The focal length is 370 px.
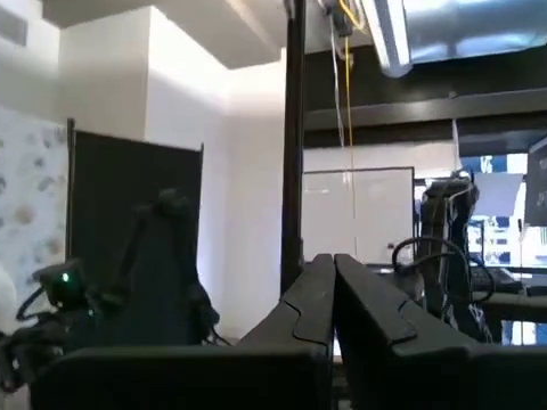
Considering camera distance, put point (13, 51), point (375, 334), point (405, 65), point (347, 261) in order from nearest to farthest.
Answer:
point (375, 334) < point (347, 261) < point (13, 51) < point (405, 65)

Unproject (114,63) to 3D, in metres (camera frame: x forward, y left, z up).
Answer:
(2.222, 0.918, 0.824)

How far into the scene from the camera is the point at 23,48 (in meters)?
2.174

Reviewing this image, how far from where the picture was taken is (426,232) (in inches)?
22.29

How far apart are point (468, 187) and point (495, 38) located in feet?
6.766

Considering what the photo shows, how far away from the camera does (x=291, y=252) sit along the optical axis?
79.6cm

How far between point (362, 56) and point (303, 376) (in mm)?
2974

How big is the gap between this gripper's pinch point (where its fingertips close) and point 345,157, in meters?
2.867

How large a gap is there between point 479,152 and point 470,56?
2.308 feet

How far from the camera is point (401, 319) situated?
65 mm

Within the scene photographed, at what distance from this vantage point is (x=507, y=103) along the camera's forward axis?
95.80 inches

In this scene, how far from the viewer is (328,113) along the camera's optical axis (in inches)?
110.74

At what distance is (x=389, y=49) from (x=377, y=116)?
563 millimetres

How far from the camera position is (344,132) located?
2.908m

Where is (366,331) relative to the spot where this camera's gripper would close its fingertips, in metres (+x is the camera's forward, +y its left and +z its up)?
(-0.037, 0.001, -0.006)

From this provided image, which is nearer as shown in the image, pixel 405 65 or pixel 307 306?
pixel 307 306

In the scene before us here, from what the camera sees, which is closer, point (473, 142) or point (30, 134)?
point (30, 134)

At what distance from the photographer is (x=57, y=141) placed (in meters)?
1.965

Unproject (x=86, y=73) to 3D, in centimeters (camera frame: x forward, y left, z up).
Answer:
(228.3, 110.8, 78.2)

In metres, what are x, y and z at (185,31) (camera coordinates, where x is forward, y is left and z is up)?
(2.416, 0.559, 1.110)

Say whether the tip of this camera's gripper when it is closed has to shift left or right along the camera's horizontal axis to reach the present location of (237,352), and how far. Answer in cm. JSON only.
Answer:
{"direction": "left", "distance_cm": 2.2}

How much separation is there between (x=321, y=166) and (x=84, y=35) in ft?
5.888

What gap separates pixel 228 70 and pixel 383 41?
47.10 inches

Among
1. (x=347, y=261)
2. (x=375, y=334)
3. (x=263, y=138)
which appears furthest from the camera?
(x=263, y=138)

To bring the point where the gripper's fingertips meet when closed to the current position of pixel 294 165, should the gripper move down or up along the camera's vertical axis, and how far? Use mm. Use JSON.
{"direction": "up", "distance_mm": 103}

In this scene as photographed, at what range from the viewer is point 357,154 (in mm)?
2928

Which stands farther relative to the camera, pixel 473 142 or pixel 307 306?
pixel 473 142
